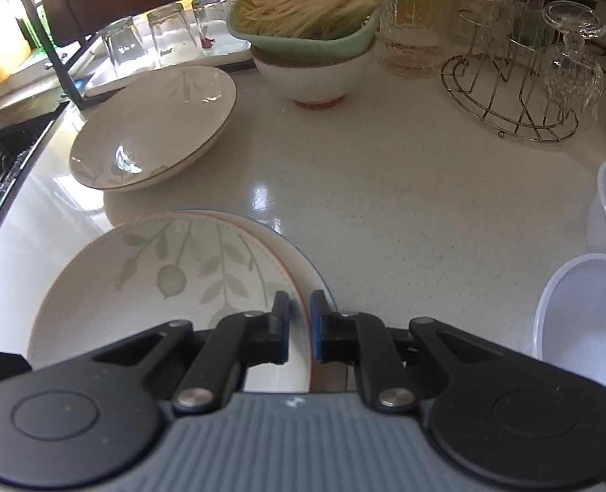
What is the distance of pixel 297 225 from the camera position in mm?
252

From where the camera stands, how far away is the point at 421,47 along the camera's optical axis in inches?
12.27

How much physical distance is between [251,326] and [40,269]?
0.287 m

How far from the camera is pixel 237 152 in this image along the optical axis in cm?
30.1

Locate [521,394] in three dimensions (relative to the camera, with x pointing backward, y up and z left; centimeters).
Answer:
(-5.2, -3.0, -4.2)

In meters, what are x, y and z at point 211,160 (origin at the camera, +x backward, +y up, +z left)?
(-0.299, 0.078, 0.084)

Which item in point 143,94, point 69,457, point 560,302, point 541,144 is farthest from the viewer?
point 143,94

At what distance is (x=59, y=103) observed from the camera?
17.04 inches

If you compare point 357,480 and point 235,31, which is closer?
point 357,480

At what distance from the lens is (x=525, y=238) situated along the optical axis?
223 millimetres

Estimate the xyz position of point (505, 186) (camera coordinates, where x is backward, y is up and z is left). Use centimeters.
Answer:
(-24.9, 4.7, -17.1)

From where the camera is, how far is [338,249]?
23.8 cm

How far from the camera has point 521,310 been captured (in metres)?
0.196

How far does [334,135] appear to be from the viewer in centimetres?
29.8

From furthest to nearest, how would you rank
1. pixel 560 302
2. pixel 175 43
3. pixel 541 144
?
1. pixel 175 43
2. pixel 541 144
3. pixel 560 302

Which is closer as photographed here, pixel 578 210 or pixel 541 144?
pixel 578 210

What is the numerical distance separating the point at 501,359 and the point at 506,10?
0.369m

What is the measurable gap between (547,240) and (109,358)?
0.282 metres

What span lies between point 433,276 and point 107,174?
1.009ft

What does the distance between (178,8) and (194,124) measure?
0.633ft

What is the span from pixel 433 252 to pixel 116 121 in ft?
1.160

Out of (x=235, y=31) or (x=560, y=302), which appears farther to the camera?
(x=235, y=31)

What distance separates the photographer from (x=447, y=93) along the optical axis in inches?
12.47
